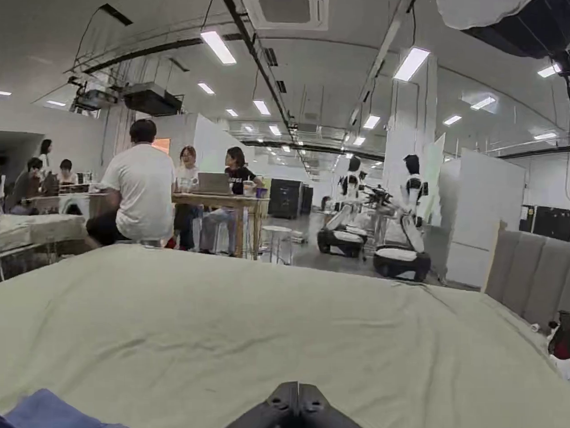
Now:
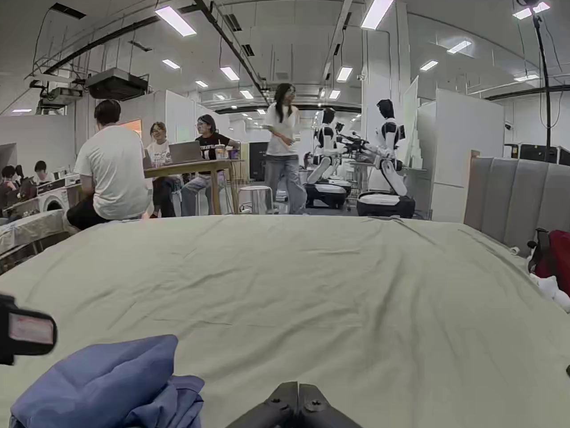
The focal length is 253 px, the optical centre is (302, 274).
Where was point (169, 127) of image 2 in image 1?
[198, 153]
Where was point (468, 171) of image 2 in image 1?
[495, 242]
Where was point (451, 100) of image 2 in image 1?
[475, 160]
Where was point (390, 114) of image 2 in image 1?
[415, 170]
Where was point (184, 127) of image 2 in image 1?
[211, 153]
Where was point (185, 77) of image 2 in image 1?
[218, 104]
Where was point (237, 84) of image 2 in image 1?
[266, 118]
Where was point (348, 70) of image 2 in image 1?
[375, 119]
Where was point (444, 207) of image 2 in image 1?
[458, 266]
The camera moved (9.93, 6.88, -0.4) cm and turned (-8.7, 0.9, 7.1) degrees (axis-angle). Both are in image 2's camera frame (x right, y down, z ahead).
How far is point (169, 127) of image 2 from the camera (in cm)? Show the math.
Match in image 1: (198, 153)
Lens distortion: too large to triangulate
Depth ~ 546.9 cm
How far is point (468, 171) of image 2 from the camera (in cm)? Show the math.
Match in image 1: (495, 242)
Lens distortion: too large to triangulate
Depth ~ 100.1 cm
